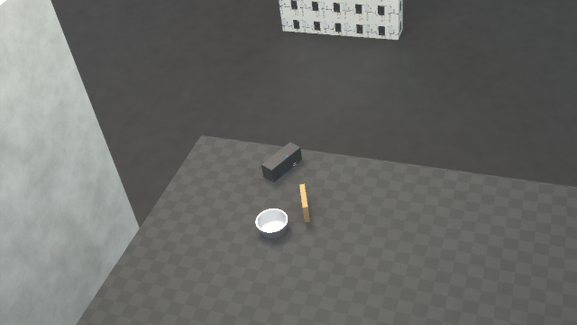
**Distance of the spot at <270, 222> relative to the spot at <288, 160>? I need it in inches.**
5.7

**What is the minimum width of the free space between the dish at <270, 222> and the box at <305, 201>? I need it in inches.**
1.1

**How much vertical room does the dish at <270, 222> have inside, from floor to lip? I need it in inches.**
0.8

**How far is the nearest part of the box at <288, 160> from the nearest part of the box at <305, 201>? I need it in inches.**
2.8

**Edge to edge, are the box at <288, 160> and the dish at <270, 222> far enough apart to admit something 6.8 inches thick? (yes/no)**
No

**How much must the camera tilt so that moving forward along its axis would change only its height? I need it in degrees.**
49

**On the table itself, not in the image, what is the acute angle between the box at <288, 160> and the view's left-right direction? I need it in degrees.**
47

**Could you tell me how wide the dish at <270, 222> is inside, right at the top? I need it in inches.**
2.0

